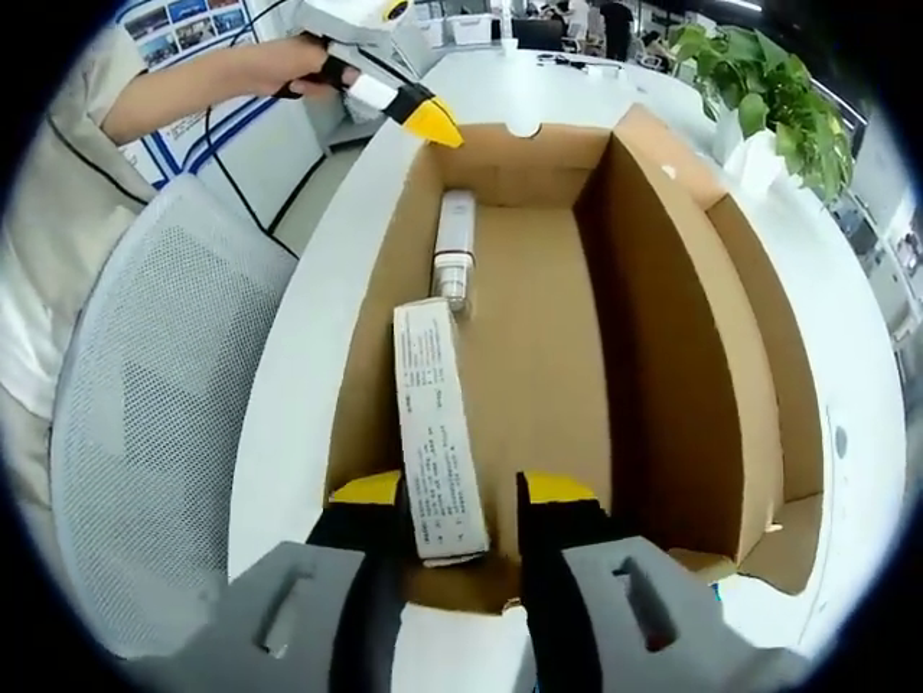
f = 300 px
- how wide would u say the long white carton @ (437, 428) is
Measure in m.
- About 0.03 metres.
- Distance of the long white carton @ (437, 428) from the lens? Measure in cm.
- About 12 centimetres.
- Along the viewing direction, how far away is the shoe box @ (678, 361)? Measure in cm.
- About 13 centimetres.
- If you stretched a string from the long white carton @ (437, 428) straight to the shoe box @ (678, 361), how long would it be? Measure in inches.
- About 5 inches.
